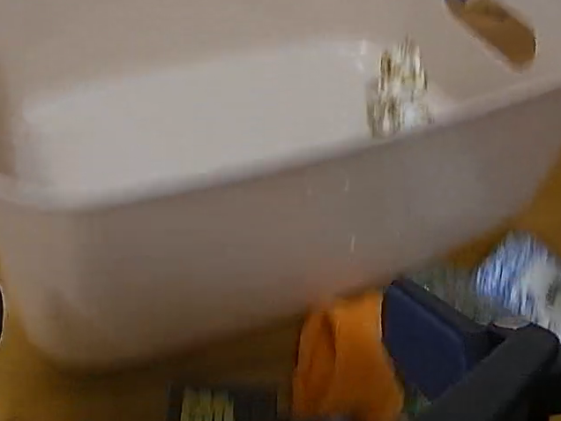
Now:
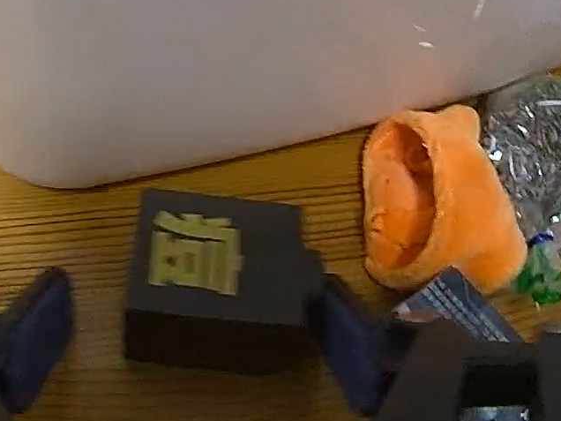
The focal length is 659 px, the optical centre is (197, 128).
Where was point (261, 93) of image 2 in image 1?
[223, 306]
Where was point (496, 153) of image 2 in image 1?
hidden
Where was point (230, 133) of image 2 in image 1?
[205, 329]
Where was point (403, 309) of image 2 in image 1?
out of view
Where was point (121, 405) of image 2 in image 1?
out of view
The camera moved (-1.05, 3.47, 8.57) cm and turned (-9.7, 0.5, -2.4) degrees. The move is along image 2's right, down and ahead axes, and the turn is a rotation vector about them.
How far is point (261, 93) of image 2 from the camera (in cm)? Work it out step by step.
In image 1: (223, 306)
Lens distortion: too large to triangulate
Estimated depth ≈ 16.5 cm
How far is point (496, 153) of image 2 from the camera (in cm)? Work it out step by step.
In image 1: hidden, so can't triangulate
Estimated depth ≈ 18.6 cm
